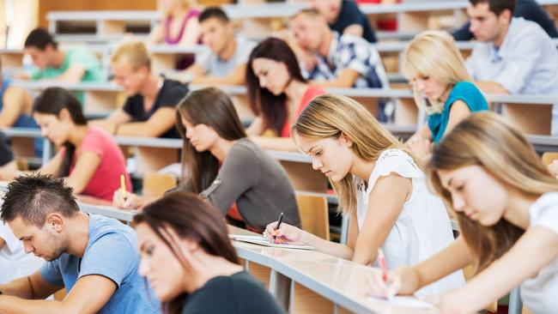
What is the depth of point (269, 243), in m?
4.024
